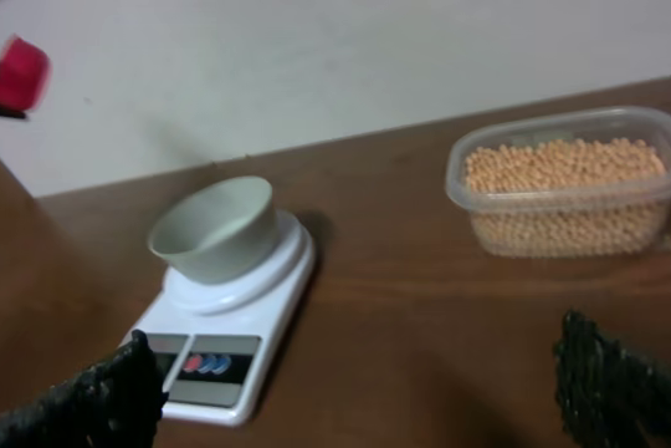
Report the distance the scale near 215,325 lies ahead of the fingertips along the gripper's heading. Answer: 7.9 inches
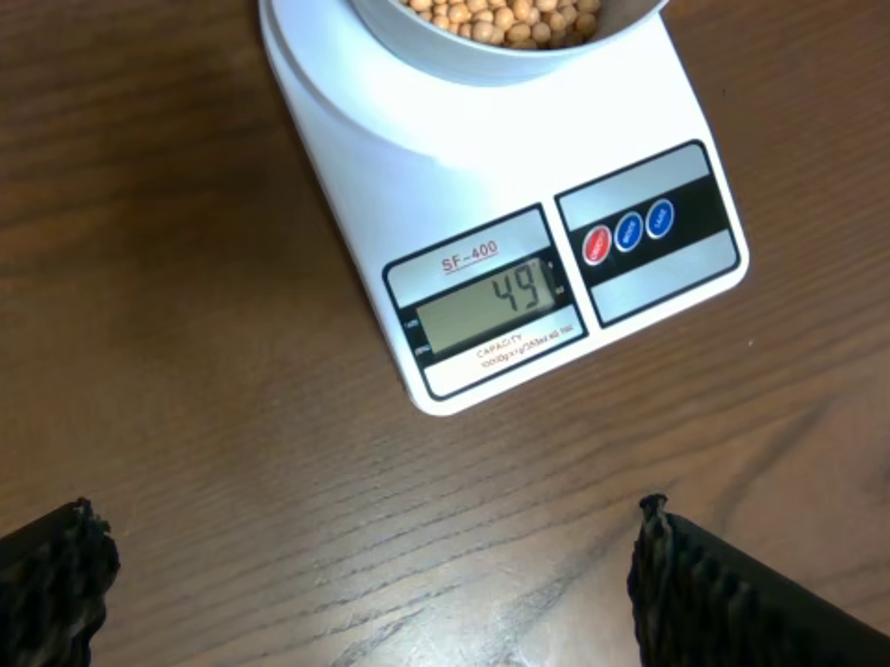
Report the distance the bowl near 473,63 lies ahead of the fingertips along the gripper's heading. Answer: 4.7 inches
